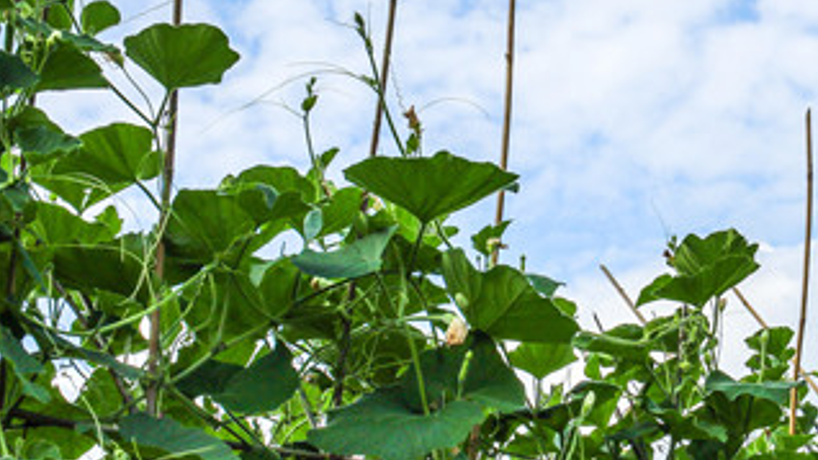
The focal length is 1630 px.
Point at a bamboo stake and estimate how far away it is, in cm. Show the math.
Position in the image: (803, 291)
Endpoints: (793, 433), (808, 109)
Span in the image = √((808 - 793)² + (433 - 109)²) = 324 px
True span ≈ 66.5 cm
Distance = focal length × true span / span in the image = 1630 × 66.5 / 324 = 334.6 cm
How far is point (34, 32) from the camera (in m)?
2.159
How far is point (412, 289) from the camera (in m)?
2.267
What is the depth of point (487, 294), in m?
2.162
